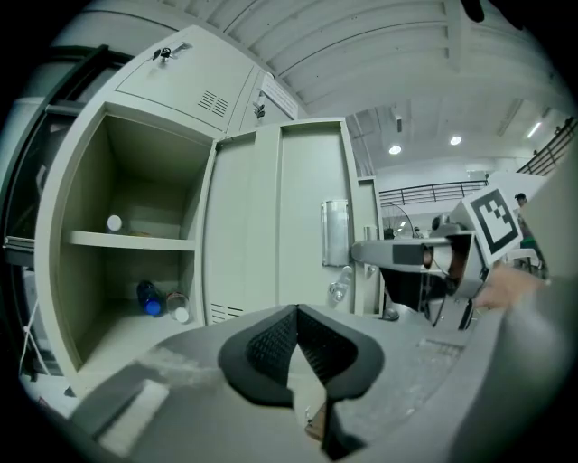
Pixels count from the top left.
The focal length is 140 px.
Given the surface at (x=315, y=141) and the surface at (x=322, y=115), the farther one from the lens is the surface at (x=322, y=115).
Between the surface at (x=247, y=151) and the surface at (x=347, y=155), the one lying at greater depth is the surface at (x=247, y=151).
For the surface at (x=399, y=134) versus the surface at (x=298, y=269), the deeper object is the surface at (x=399, y=134).
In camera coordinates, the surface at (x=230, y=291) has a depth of 18.5 centimetres.
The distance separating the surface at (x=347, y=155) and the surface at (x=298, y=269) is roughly 17.5 centimetres.
